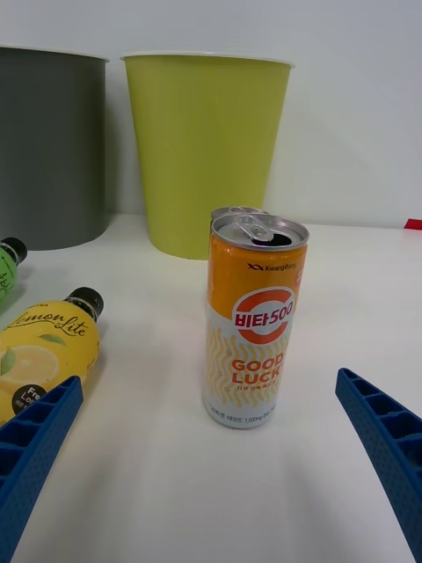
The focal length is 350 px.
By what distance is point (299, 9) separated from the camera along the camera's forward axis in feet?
1.493

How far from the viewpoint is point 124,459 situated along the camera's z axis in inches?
8.13

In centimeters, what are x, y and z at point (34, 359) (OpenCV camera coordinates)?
(-10.0, 4.4, 19.5)

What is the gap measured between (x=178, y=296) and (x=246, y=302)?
20.5 centimetres

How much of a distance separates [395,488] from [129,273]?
0.360 metres

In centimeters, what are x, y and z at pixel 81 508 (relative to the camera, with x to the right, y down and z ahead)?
(-6.8, 12.0, 18.1)

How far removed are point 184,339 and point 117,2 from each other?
46.0 cm

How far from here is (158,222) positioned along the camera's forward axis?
453mm

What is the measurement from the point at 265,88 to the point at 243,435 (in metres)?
0.337

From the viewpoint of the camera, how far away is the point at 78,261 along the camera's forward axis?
435 millimetres

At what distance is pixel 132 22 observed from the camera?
46.6cm

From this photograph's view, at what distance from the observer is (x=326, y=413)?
245mm

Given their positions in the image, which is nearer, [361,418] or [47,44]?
[361,418]

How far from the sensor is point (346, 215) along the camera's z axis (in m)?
0.600

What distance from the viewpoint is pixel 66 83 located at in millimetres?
376

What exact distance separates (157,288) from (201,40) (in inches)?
14.08

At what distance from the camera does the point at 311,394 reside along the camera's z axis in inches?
10.24

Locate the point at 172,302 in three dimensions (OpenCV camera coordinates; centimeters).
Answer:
(-3.9, 2.1, 36.3)

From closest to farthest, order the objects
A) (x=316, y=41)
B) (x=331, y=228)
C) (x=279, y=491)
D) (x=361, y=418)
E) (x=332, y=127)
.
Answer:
(x=361, y=418)
(x=279, y=491)
(x=316, y=41)
(x=332, y=127)
(x=331, y=228)

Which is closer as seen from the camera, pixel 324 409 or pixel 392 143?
pixel 324 409

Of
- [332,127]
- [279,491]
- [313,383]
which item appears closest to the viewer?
[279,491]

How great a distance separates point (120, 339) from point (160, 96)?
9.94 inches

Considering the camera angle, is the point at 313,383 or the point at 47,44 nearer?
the point at 313,383
